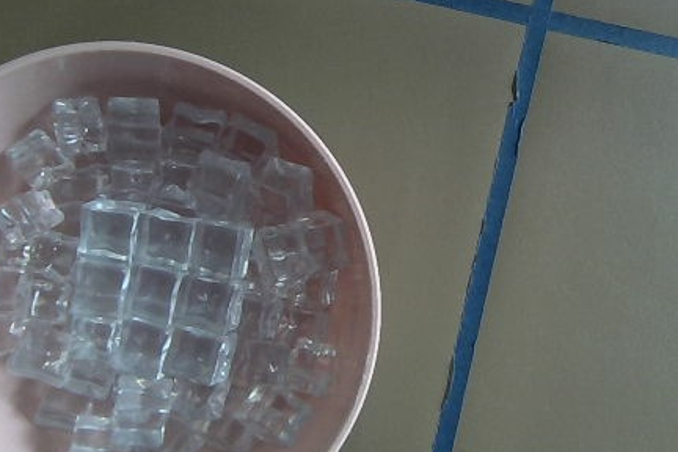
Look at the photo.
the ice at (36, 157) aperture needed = 2.1 centimetres
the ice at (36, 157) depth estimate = 31.9 centimetres
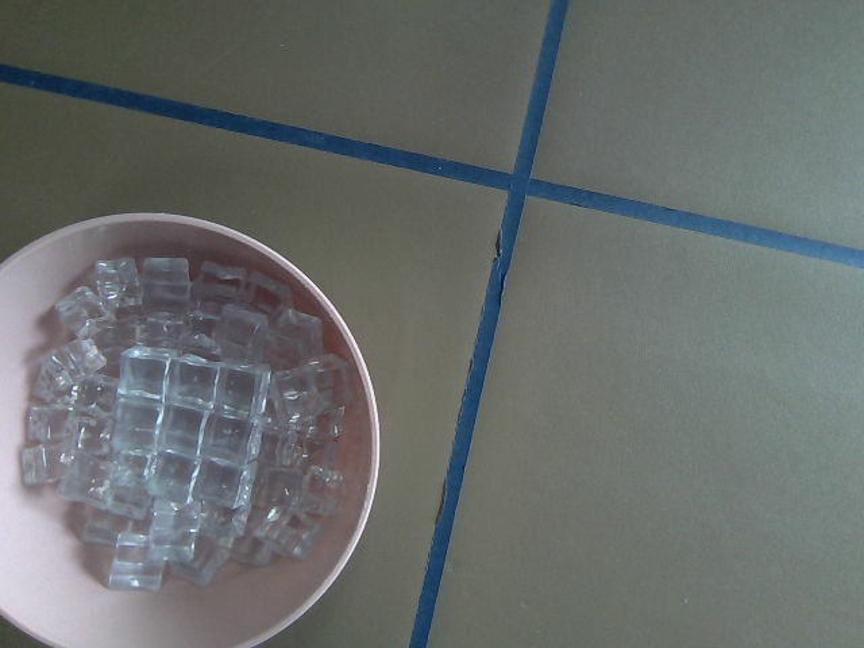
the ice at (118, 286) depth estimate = 31.4 centimetres
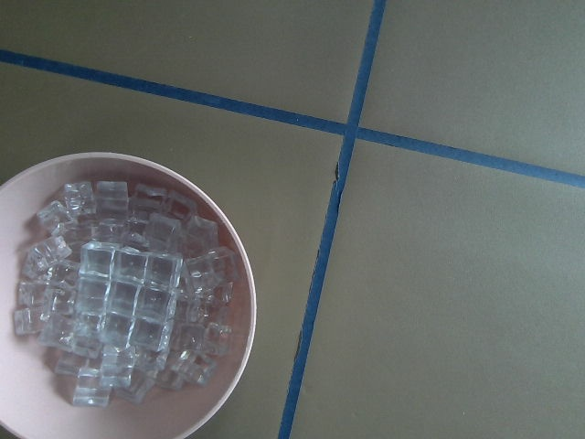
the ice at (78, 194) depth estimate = 31.3 centimetres
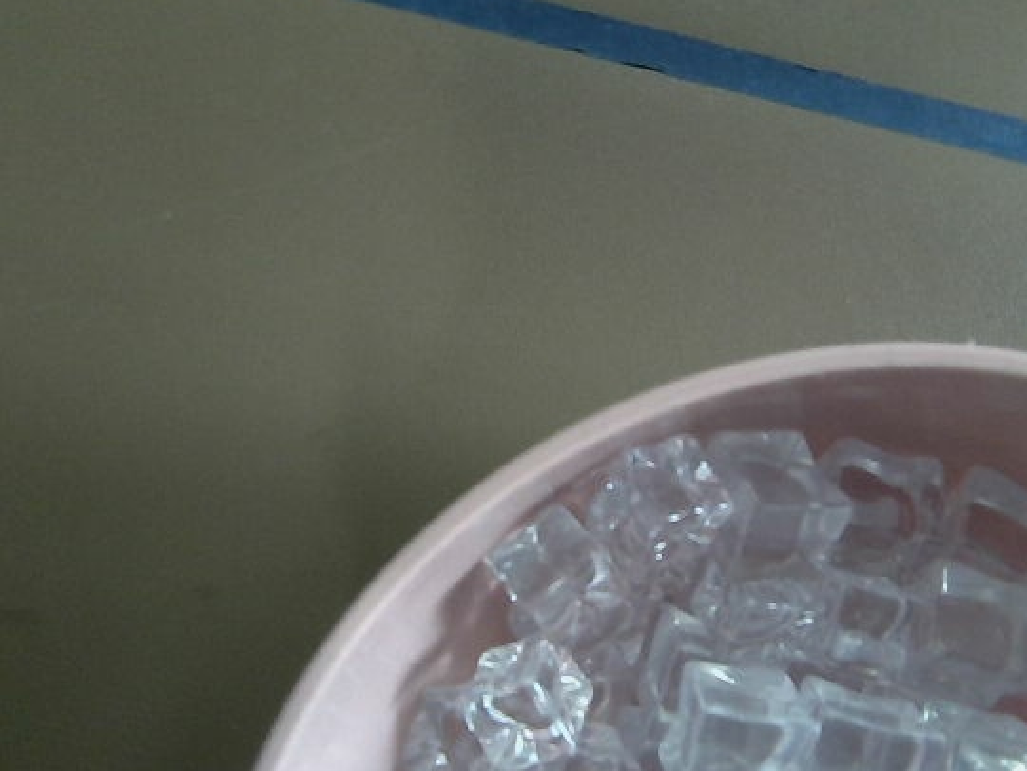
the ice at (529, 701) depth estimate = 17.3 centimetres
